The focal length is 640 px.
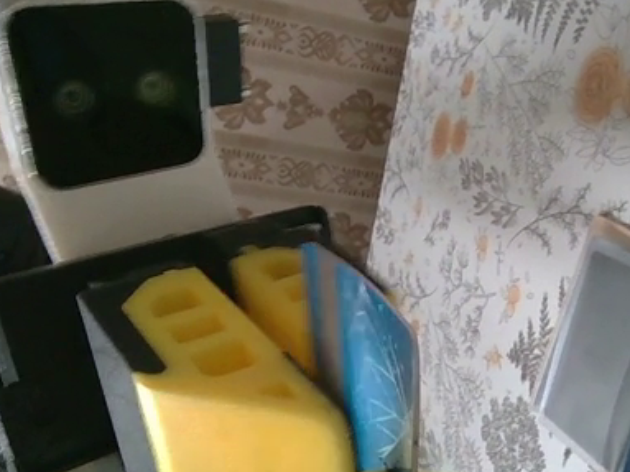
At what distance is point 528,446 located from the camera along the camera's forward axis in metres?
0.34

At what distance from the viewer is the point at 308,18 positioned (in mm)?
695

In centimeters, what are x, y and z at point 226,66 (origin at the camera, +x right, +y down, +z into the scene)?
(-2.2, -4.3, 17.2)

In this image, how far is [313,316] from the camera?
11.7 centimetres

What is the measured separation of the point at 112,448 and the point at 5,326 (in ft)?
0.15

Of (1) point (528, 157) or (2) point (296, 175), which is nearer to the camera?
(1) point (528, 157)

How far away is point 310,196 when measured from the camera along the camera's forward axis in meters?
0.74

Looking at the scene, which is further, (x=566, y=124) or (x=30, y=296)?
(x=566, y=124)

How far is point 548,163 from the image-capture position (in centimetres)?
35.6

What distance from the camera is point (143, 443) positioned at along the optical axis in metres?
0.12

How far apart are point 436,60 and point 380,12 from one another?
0.17 m

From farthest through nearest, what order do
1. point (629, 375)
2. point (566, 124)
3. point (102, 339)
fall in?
point (566, 124) → point (629, 375) → point (102, 339)

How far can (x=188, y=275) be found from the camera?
150 millimetres

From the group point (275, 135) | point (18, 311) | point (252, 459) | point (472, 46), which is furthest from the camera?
point (275, 135)

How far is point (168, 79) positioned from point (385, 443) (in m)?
0.10

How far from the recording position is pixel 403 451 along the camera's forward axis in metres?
0.09

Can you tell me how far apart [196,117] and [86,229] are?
0.04 m

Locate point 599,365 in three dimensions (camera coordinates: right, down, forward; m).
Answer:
(0.124, 0.057, 0.265)

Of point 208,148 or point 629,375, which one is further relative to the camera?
point 629,375

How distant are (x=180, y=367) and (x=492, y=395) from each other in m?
0.31

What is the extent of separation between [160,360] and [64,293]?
4.9cm

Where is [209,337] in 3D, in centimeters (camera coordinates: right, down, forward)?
(-2.0, 2.0, 12.7)

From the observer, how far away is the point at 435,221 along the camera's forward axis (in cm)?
51.9
